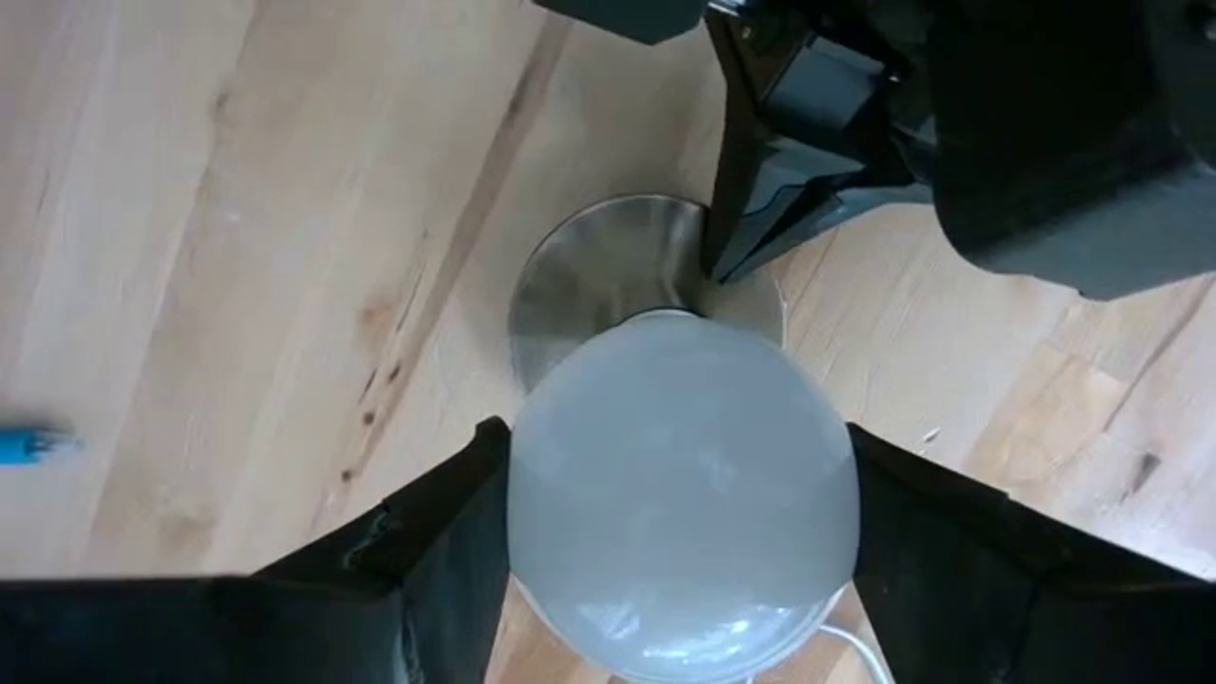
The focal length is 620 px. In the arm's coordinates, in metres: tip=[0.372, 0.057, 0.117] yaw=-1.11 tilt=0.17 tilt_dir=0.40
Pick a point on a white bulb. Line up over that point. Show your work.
White bulb: at (681, 500)
Going straight down, the gripper lands at: (675, 451)
Error right in the image ≈ -0.002 m
Error up in the image ≈ 0.001 m
Image right, in the arm's axes = (cos(yaw), sin(yaw)) = (cos(-1.11), sin(-1.11)) = (0.445, -0.896)
Image up, in the arm's axes = (-sin(yaw), cos(yaw)) = (0.896, 0.445)
Move = error right × image right + error up × image up = -0.002 × (0.445, -0.896) + 0.001 × (0.896, 0.445) = (0.000, 0.002) m
Goal = tip + move = (0.372, 0.057) + (0.000, 0.002) = (0.372, 0.059) m
Distance to move = √(0.000² + 0.002²) = 0.002 m
Lined up already (within 0.02 m)? 0.002 < 0.02, so yes
